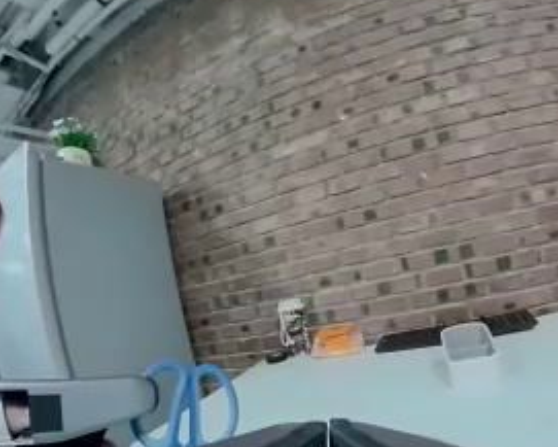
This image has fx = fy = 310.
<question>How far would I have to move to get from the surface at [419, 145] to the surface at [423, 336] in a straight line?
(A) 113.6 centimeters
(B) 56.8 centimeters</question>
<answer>B</answer>
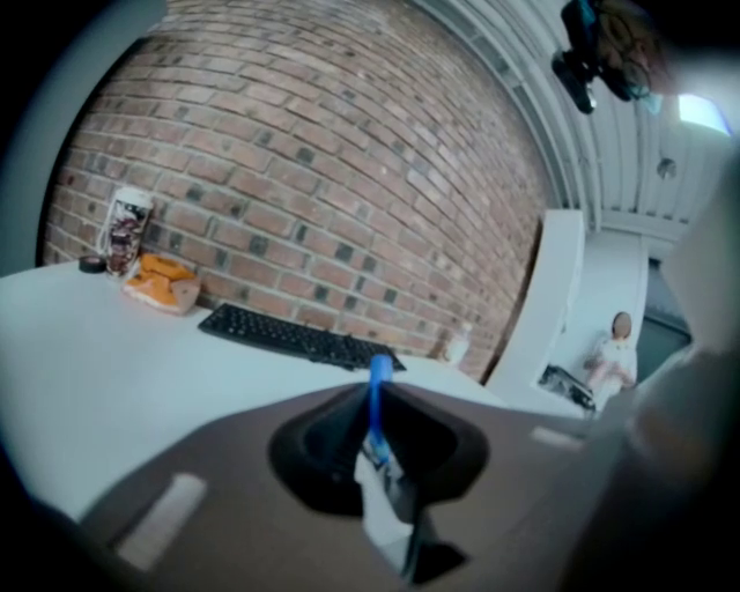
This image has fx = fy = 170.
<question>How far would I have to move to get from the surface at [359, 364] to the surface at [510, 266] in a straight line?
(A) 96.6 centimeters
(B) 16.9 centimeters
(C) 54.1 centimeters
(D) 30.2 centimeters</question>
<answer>A</answer>
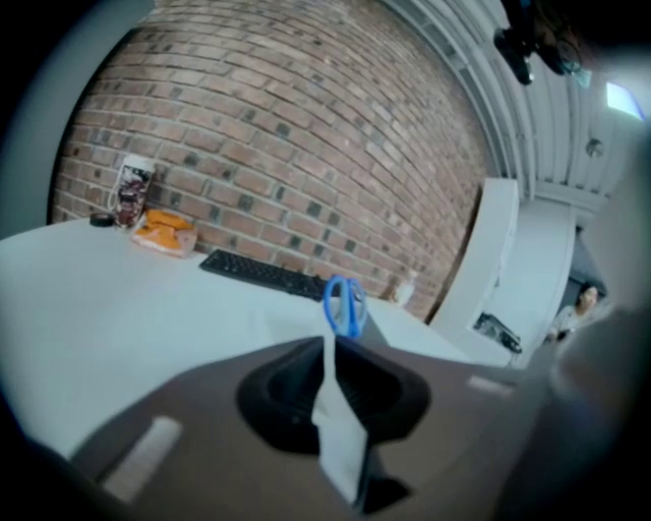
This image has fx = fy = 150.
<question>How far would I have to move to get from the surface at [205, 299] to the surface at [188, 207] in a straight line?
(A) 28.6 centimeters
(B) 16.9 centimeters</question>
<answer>A</answer>
